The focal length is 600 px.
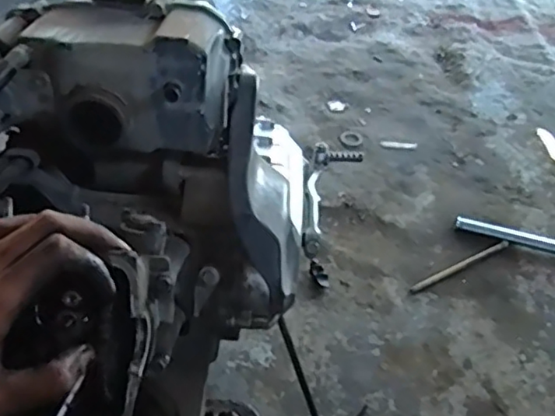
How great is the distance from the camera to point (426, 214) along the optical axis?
4.105 feet

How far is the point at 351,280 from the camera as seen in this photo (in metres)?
1.099

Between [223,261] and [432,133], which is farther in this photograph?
[432,133]

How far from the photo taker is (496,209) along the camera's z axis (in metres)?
1.276

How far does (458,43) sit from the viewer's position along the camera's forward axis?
1.833 metres

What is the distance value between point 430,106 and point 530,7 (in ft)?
2.885

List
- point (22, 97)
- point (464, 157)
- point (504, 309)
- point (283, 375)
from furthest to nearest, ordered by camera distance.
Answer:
point (464, 157), point (504, 309), point (283, 375), point (22, 97)

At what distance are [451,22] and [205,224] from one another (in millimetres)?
1663

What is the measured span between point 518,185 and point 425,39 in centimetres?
71.6

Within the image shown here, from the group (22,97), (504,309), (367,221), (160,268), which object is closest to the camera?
(160,268)

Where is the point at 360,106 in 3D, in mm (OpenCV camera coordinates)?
(217, -263, 1544)

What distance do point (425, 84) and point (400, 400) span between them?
995 mm

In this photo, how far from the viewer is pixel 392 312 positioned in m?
1.051

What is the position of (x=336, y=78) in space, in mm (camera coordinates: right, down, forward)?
(165, -362, 1653)

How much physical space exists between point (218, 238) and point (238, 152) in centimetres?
7.7

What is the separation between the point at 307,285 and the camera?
1.065 metres

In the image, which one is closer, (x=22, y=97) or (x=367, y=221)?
(x=22, y=97)

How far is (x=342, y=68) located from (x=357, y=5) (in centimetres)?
43.1

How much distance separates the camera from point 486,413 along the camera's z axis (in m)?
0.916

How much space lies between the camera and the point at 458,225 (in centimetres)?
119.8

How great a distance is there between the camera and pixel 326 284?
1.073 metres

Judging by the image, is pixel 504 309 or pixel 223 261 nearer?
pixel 223 261

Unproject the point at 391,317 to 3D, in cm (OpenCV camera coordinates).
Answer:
(20.0, 19.3, 104.4)
